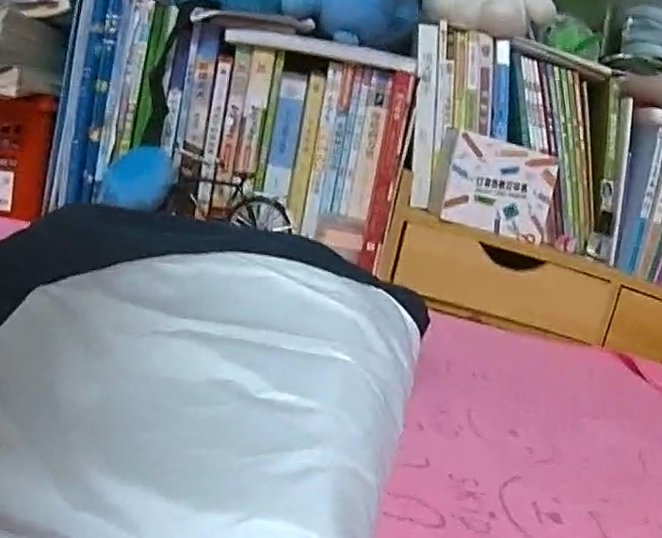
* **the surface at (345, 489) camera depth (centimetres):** 20.3
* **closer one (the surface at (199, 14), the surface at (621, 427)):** surface at (621, 427)
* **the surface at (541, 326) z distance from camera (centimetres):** 71.2
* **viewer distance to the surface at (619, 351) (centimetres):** 70.8
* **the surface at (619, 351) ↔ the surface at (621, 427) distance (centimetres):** 24.1
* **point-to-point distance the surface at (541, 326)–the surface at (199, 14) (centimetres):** 47.3
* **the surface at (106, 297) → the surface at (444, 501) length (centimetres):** 17.8
